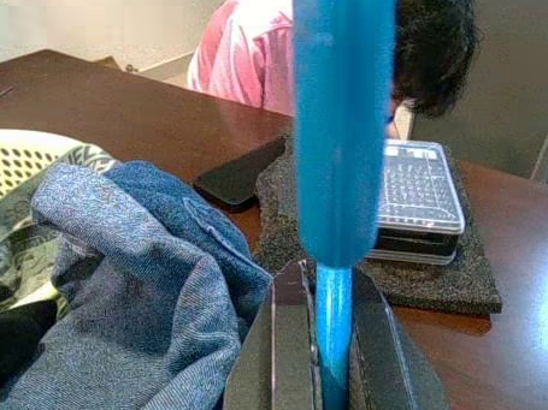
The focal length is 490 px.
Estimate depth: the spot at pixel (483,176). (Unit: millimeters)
615 millimeters.
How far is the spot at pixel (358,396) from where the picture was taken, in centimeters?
7.1 centimeters.
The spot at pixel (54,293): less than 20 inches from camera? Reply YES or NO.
YES.
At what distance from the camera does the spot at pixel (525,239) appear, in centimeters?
50.5 centimeters.
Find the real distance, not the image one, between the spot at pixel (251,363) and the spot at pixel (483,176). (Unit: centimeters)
60.6 centimeters.
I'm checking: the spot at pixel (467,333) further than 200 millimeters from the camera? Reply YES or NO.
YES.
